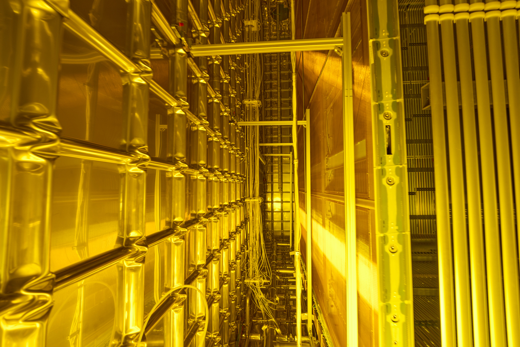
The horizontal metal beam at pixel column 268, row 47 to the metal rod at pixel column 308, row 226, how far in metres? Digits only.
1.89

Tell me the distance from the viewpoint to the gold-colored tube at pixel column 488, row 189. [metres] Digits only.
1.29

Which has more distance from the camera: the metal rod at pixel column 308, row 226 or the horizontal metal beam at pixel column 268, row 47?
metal rod

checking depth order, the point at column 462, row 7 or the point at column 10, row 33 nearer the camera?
point at column 10, row 33

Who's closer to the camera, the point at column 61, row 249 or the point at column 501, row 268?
point at column 61, row 249

